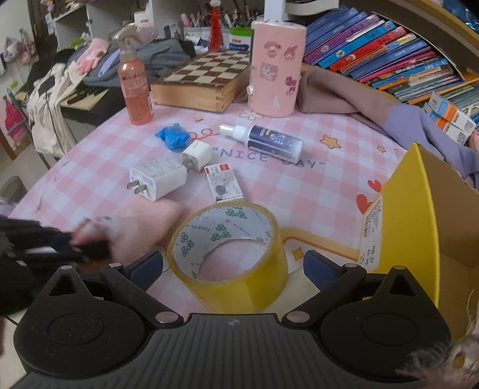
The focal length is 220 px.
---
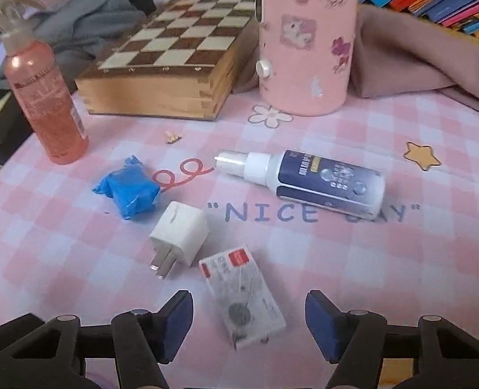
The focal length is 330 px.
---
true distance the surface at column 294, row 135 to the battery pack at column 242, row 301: 161 mm
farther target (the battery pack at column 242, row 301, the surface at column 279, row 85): The surface at column 279, row 85
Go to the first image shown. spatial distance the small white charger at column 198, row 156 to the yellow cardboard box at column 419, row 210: 234 mm
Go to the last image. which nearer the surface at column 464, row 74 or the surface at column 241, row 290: The surface at column 241, row 290
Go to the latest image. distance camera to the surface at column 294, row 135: 285 mm
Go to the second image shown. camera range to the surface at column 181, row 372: 166 mm
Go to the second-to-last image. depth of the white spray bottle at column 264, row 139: 282 mm
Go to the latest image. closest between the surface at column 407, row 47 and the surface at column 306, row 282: The surface at column 306, row 282
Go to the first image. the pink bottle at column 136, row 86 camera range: 296 mm
